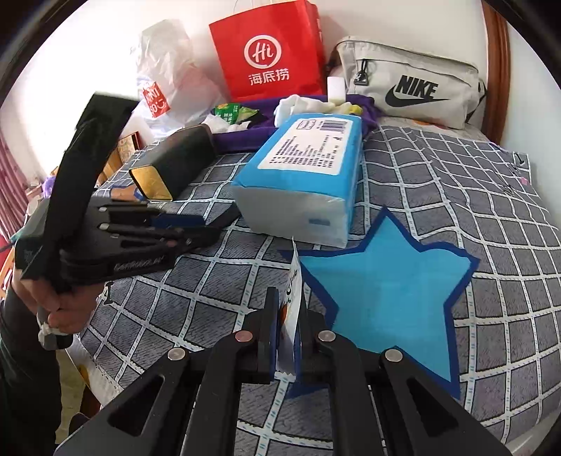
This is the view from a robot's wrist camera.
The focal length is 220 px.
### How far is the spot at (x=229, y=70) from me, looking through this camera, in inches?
Maybe 15.1 in.

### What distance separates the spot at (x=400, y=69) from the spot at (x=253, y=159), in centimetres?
About 38.0 cm.

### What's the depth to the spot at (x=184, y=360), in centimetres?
Its depth is about 6.0 cm.

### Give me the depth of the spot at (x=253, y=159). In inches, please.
Its depth is about 6.9 in.

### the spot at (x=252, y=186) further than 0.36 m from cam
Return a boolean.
false

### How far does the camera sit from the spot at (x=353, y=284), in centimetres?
Maybe 14.4 cm.

